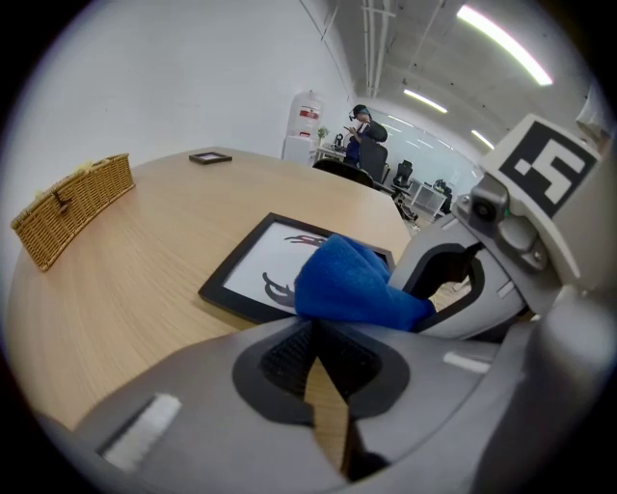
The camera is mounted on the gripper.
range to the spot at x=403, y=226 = 358 millimetres
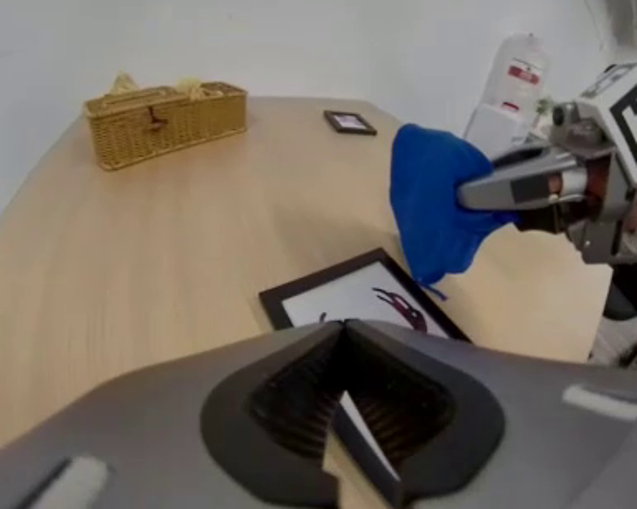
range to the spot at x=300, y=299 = 239 millimetres
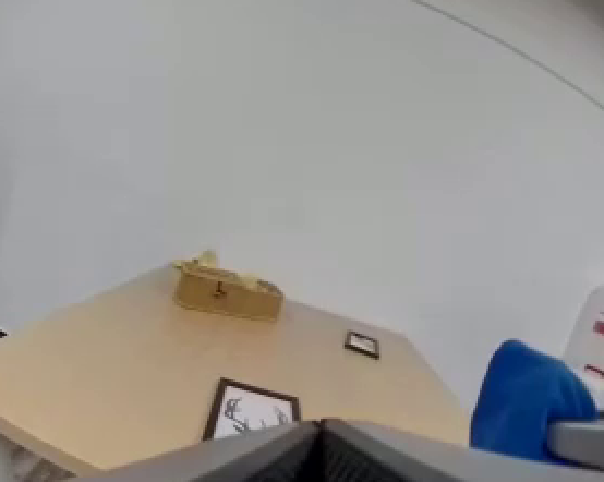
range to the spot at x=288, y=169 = 1277 millimetres
